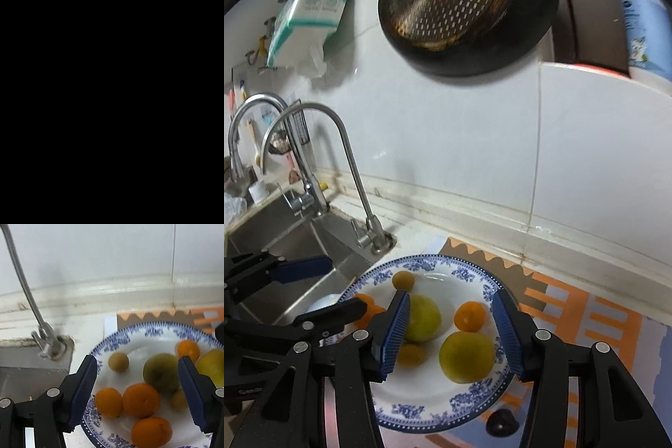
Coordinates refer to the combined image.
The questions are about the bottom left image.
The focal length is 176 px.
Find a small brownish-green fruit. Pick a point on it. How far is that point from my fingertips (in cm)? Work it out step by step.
Where the fingertips would meet: at (137, 360), depth ≈ 13.1 cm
Small brownish-green fruit: at (119, 361), depth ≈ 21.9 cm
Forward = object depth - fingertip depth = 21.9 - 13.1 = 8.8 cm
Right of the fingertips ≈ -2.3 cm
Down from the fingertips ≈ 2.6 cm
Straight-line distance = √(forward² + right² + down²) = √(8.8² + (-2.3)² + 2.6²) = 9.5 cm
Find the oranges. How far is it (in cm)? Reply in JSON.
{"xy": [140, 400], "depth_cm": 16.0}
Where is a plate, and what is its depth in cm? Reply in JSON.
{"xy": [110, 446], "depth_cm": 14.2}
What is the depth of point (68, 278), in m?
0.30
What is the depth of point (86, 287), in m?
0.31
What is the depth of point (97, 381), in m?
0.21
